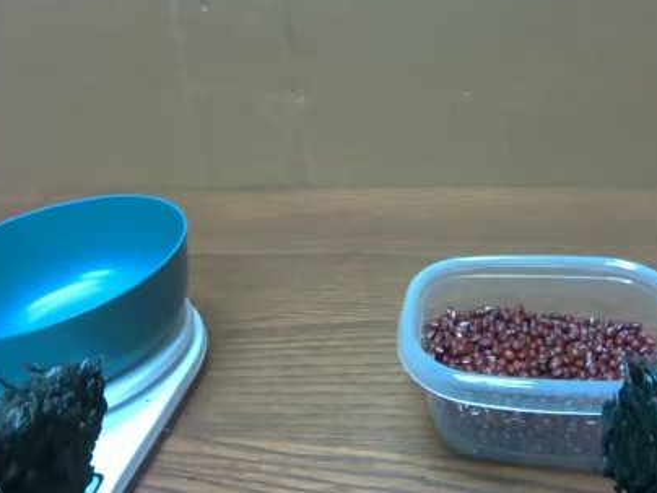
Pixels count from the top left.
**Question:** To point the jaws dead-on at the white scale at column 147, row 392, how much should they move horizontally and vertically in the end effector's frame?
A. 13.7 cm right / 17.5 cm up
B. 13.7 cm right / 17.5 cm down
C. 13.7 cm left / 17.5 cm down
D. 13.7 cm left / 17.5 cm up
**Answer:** C. 13.7 cm left / 17.5 cm down

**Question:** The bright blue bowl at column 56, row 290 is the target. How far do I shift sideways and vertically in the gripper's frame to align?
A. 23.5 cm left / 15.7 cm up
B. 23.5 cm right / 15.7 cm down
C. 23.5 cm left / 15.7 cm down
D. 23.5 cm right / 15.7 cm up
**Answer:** C. 23.5 cm left / 15.7 cm down

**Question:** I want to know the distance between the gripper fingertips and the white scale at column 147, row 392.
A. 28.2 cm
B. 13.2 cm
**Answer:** A. 28.2 cm

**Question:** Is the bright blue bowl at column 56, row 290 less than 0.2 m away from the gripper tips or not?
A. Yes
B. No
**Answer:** B. No

